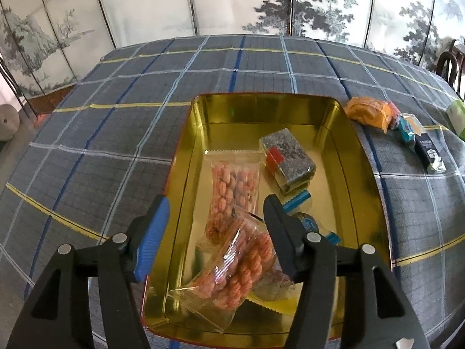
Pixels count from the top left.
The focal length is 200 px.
<question>Planning a pinch grasp on the dark wrapped block located at [289, 159]: how wide is it (centimeters)?</question>
<answer>4.1 centimeters</answer>
<question>Depth-wise, which is further back, the dark wrapped block located at [289, 159] or the orange packet located at [368, 114]?</question>
<answer>the orange packet</answer>
<question>Distance of the gold tin tray located at [359, 154] from the lens (centimeters)?</question>
<answer>15.8 centimeters</answer>
